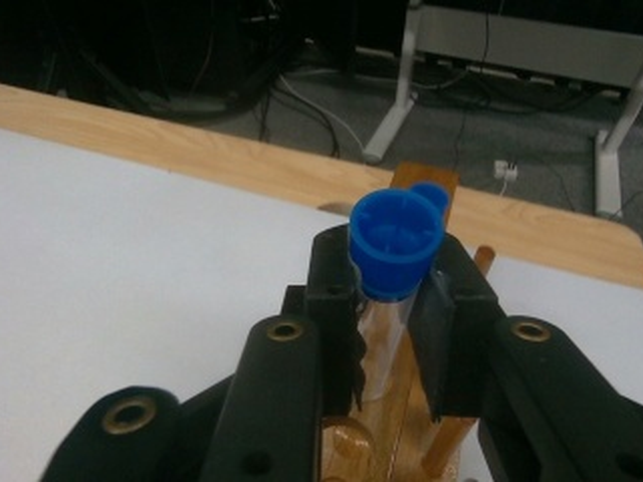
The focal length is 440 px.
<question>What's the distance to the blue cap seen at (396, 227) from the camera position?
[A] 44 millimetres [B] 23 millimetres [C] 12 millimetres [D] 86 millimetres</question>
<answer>[D] 86 millimetres</answer>
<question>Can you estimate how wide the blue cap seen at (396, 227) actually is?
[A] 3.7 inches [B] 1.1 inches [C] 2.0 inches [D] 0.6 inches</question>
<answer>[D] 0.6 inches</answer>
